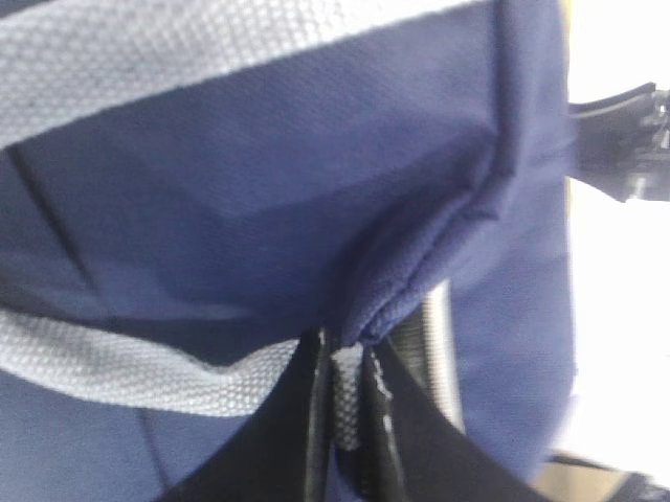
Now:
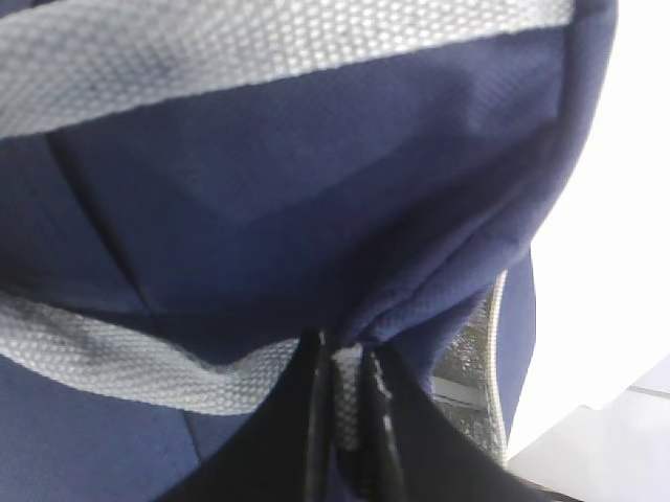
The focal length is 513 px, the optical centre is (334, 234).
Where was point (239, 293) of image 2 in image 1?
[236, 300]
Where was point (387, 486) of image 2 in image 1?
on the gripper
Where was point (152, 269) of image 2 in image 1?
[141, 280]
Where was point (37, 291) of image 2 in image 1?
[29, 307]
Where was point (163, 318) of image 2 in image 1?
[161, 328]
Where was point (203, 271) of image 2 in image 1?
[195, 280]
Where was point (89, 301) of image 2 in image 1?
[82, 315]
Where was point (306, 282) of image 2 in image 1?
[307, 286]
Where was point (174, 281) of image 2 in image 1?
[166, 291]
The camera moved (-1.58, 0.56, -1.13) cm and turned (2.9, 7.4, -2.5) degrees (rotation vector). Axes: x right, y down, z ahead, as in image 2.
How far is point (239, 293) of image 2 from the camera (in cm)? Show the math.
In image 1: (236, 300)
Lens distortion: small
With the camera's turn undone = (236, 300) rotated by (-2.9, -7.4, 2.5) degrees = (161, 323)
Parallax in x = 161 - 239 = -78 px
Pixels from centre = 161 - 334 = -173 px
Depth = (focal length × move right - pixels from centre × move ahead) / parallax = (513 × (-1.58) - (-173) × (-1.13)) / (-78) = (-810.54 - 195.49) / (-78) = -1006.03 / (-78) = 12.9 cm
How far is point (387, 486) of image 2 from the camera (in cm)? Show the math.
In image 1: it moves with the camera, so can't triangulate
Depth ≈ 6.3 cm
